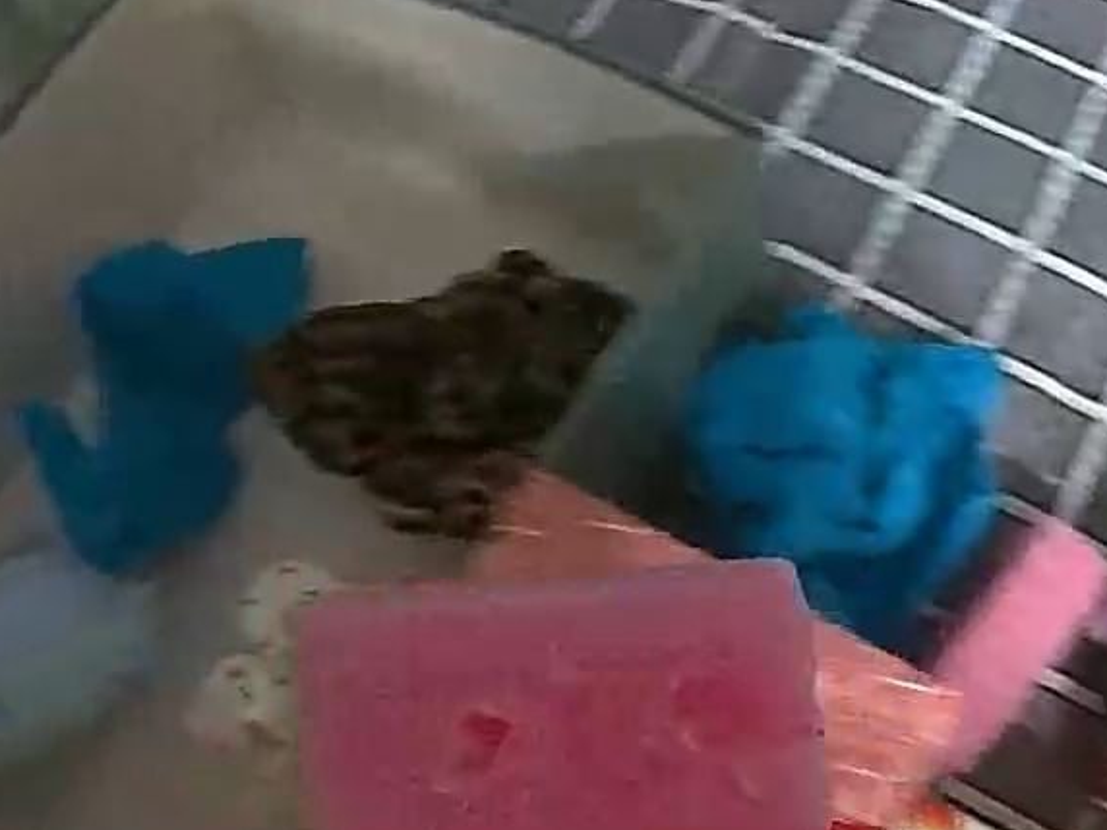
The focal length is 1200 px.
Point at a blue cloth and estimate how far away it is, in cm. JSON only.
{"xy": [829, 447], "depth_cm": 27.7}
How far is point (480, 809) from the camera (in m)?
0.105
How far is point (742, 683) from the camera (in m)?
0.104
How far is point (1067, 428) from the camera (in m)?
0.324
